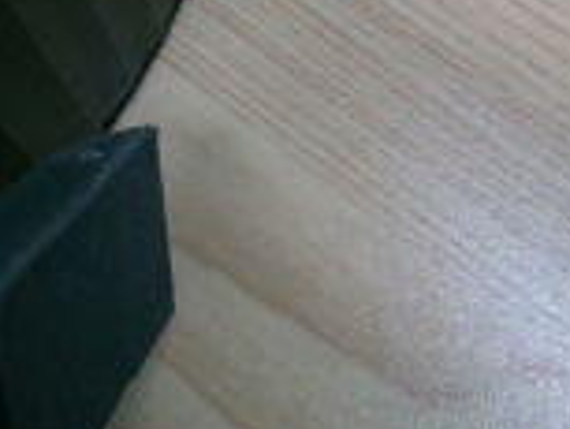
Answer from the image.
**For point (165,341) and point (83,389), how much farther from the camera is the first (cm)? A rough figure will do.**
3 centimetres

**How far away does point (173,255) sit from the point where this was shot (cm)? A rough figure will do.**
11 centimetres

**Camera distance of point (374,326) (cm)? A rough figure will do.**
10 centimetres

